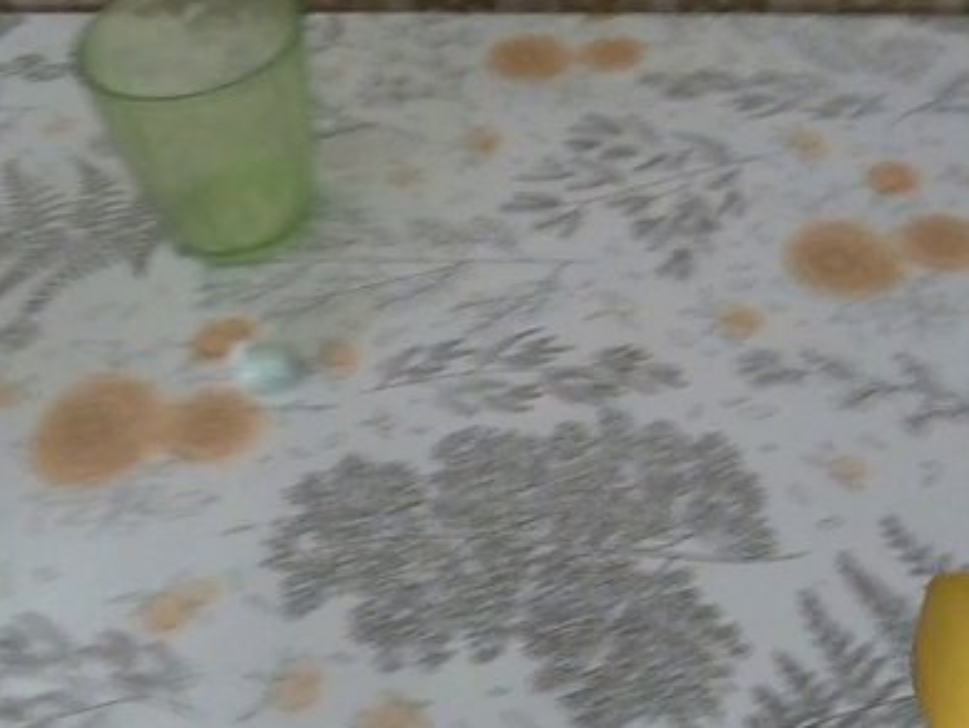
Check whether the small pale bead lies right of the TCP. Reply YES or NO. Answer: NO
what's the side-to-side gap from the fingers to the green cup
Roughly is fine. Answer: 3 in left
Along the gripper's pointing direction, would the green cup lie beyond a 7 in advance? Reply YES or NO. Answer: YES
